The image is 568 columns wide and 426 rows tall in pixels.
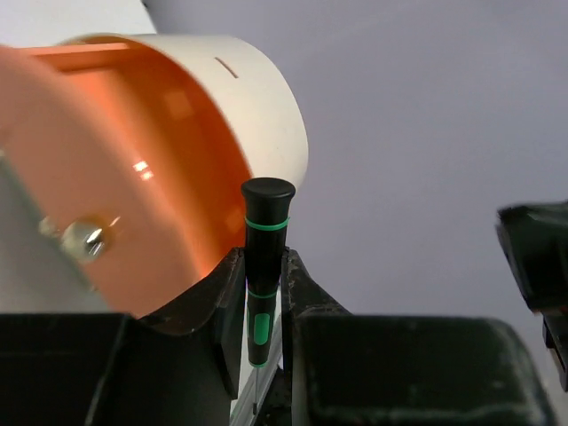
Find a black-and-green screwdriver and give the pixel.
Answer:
(267, 206)

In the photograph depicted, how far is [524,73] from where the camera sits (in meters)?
0.507

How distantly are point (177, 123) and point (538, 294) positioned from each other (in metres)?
0.286

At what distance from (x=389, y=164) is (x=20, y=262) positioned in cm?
55.8

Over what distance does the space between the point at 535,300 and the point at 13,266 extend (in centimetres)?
42.6

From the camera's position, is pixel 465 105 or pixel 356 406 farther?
pixel 465 105

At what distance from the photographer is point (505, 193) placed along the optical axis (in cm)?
58.3

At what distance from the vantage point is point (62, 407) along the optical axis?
0.096 feet

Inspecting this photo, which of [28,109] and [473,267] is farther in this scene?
[473,267]

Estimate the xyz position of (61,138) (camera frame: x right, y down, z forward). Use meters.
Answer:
(-0.101, -0.036, 0.161)

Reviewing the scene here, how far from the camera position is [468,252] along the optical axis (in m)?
0.648

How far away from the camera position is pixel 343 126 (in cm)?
62.7

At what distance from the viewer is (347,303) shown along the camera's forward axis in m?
0.792

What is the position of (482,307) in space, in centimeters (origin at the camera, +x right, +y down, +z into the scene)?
(40.9, 18.2, 68.9)

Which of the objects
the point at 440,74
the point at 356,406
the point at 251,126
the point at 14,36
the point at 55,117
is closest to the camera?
the point at 356,406

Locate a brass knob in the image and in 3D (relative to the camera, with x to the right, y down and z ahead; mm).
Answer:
(84,238), at (-96, 11, 172)

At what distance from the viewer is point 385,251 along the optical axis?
708mm

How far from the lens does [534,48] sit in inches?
19.38

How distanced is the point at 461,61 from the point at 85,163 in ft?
1.851
